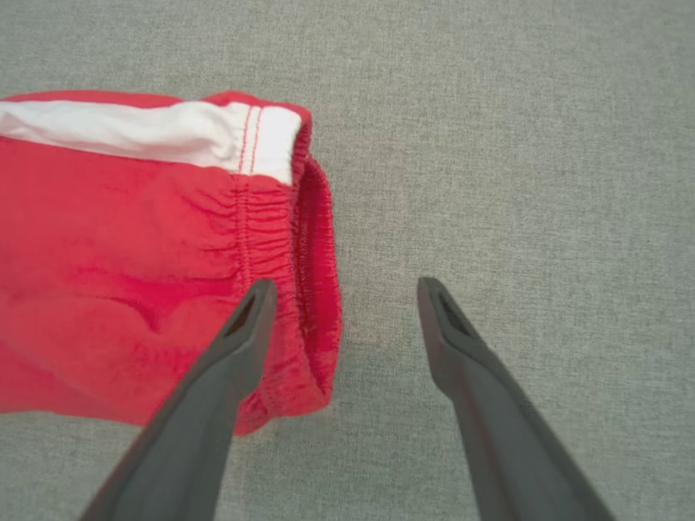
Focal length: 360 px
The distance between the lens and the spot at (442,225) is 17.2 centimeters.
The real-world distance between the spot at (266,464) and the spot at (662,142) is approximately 25.0 centimeters.
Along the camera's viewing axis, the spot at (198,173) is 12.1 centimeters out.
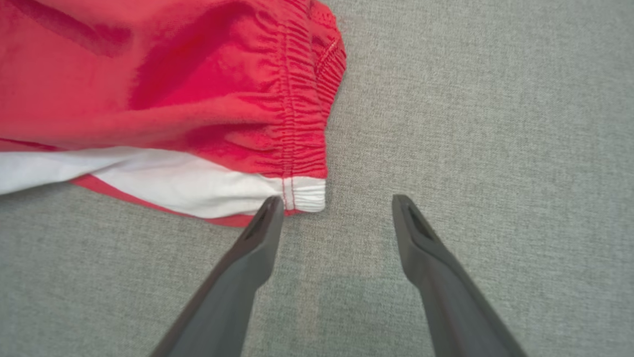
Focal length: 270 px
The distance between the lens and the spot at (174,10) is 9.9 centimeters.
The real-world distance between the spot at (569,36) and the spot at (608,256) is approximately 13.8 centimeters.
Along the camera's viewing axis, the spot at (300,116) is 10.9 centimeters out.
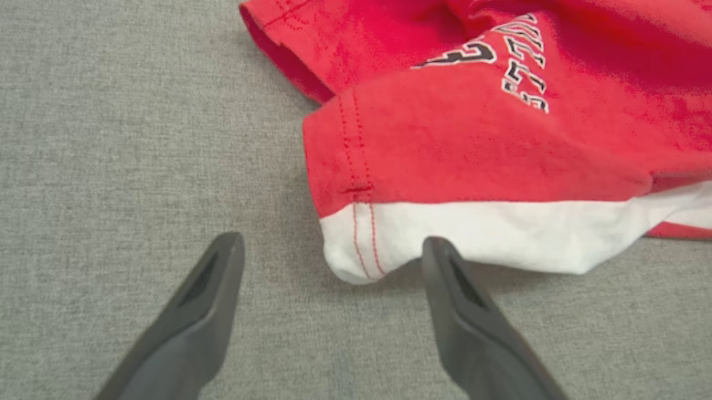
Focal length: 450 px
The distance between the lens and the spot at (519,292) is 18.6 centimeters.
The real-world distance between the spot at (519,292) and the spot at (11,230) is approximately 19.2 centimeters.
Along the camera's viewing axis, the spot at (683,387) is 19.3 centimeters out.
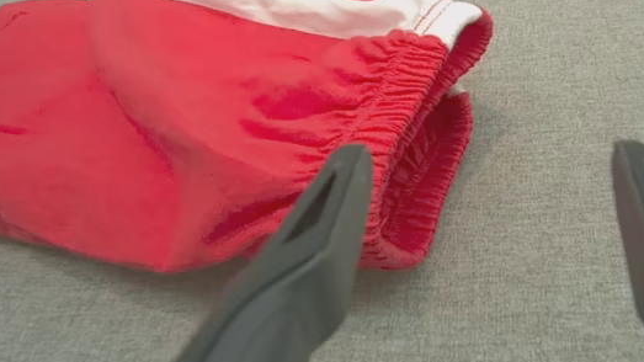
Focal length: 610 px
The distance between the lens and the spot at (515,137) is 24.1 centimeters.
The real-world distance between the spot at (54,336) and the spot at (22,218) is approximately 4.5 centimeters.
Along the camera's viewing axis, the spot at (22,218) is 25.5 centimeters out.
